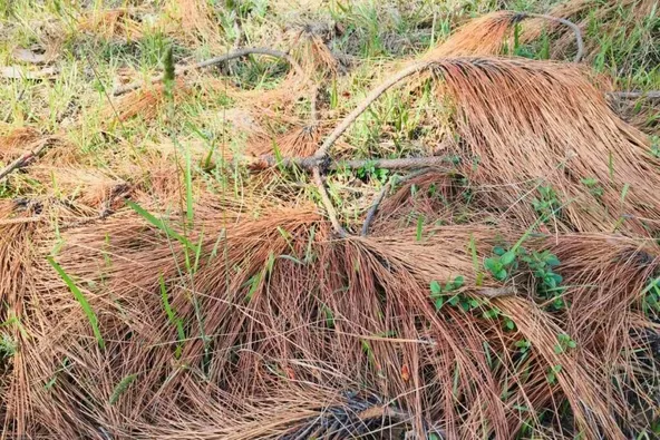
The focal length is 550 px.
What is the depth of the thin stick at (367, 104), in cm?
157.4
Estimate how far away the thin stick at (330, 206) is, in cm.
136.7
